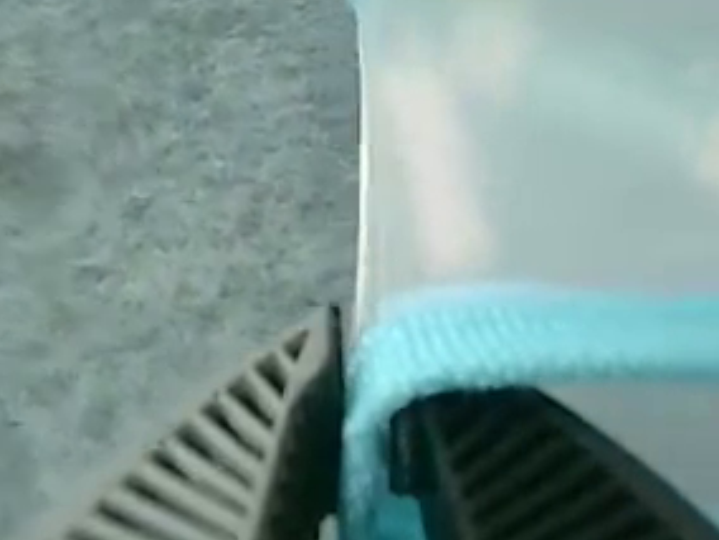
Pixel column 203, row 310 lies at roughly 0.26 meters from the camera.
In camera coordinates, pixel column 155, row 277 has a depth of 0.27 meters.
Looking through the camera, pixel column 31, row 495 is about 0.24 meters away.
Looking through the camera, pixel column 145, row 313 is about 0.26 meters away.
